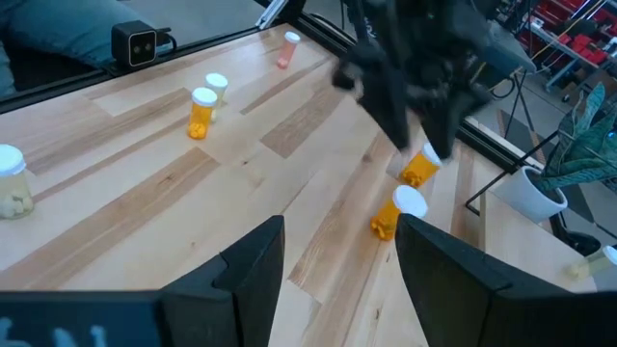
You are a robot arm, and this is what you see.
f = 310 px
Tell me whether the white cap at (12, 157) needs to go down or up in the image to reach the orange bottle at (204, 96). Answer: up
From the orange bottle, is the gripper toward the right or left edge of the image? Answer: right
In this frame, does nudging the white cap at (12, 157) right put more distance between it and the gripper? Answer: Nope
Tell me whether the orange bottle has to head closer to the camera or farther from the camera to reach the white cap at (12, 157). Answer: closer
